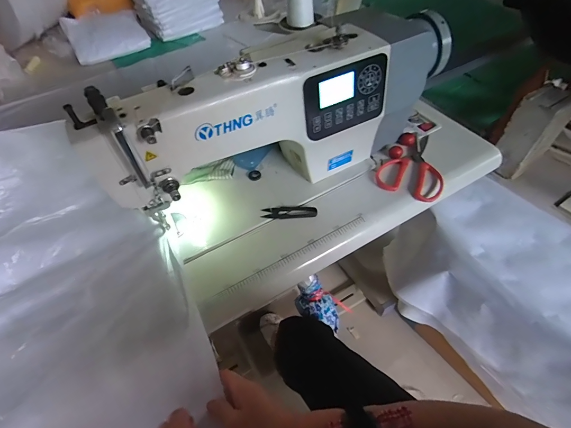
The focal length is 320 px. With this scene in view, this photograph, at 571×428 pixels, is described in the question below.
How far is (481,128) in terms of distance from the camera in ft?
6.220

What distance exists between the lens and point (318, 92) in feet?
1.548

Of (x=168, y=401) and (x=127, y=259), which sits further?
(x=127, y=259)

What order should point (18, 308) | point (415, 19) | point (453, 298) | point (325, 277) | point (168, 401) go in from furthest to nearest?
point (325, 277) → point (453, 298) → point (415, 19) → point (18, 308) → point (168, 401)

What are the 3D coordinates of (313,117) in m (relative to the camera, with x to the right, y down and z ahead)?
(0.043, -0.149, 0.493)

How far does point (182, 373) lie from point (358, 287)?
92.2 cm

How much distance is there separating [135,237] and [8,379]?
0.241m

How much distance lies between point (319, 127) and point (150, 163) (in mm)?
258

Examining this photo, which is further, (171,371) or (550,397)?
(550,397)

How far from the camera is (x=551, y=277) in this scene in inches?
27.25

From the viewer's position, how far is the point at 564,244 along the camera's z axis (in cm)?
73.2

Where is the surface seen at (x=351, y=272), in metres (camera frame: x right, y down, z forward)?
(0.263, 0.233, 1.286)

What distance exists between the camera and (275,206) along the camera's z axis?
23.09 inches

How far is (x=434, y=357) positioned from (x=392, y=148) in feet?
2.675

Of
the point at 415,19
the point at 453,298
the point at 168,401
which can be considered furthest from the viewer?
the point at 453,298

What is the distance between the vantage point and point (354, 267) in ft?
4.222

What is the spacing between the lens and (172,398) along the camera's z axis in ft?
1.395

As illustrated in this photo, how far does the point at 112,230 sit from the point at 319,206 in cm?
36.7

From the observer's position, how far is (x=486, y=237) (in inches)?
29.92

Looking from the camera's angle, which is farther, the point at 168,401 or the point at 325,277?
the point at 325,277

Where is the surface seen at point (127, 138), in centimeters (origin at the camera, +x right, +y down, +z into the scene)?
(-19.2, -9.2, 39.0)

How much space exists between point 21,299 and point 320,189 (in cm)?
51.4

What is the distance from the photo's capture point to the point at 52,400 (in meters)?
0.399
